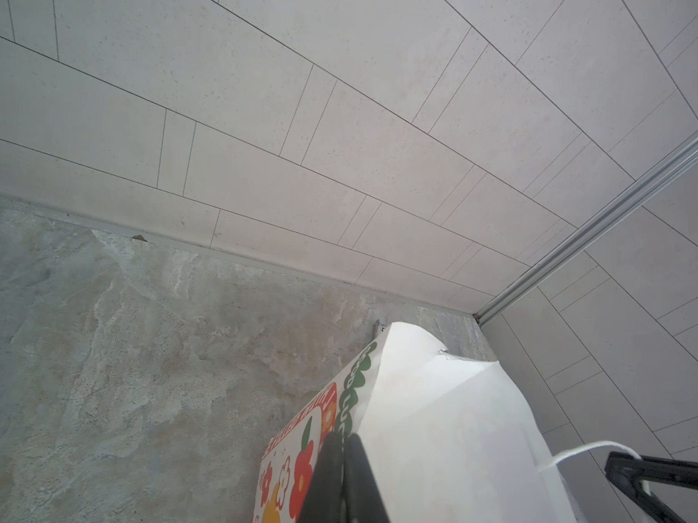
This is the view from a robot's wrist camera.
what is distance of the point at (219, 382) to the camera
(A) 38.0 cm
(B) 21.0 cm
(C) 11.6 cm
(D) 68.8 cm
(A) 38.0 cm
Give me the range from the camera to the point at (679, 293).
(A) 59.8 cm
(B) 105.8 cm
(A) 59.8 cm
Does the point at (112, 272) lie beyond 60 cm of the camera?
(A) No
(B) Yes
(A) No
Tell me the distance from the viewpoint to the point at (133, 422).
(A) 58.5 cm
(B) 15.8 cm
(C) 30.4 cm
(C) 30.4 cm
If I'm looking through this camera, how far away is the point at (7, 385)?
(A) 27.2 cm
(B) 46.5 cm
(A) 27.2 cm
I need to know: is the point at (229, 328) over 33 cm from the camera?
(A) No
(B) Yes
(B) Yes
